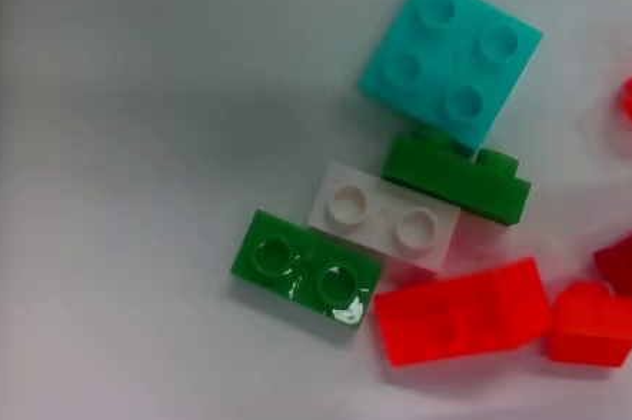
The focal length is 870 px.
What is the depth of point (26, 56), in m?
0.208
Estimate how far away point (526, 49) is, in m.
0.193
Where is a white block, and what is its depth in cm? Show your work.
Location: (385, 217)
Endpoints: (318, 193), (449, 242)
Size in the image = √((449 - 318)² + (242 - 193)²) = 140 px
True size ≈ 3.0 cm
Distance from the camera = focal length · true size / size in the image = 870 · 3.0 / 140 = 18.6 cm
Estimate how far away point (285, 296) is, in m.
0.187
